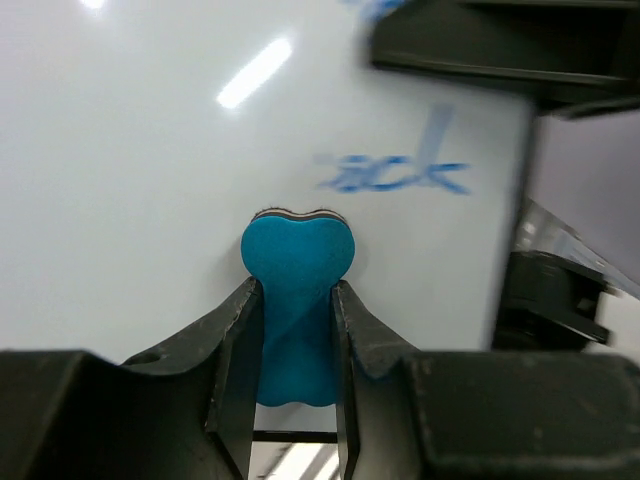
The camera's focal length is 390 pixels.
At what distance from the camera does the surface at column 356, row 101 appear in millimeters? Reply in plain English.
138 mm or so.
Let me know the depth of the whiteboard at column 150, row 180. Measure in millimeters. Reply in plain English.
About 143 mm.
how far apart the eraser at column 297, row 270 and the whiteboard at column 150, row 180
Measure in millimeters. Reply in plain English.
My estimate is 64 mm.
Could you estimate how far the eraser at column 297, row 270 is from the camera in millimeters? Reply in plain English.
About 132 mm.
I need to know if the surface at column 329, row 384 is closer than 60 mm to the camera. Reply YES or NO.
NO
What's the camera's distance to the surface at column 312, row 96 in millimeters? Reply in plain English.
I'd say 138 mm.
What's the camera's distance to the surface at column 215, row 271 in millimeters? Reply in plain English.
It's roughly 150 mm from the lens.
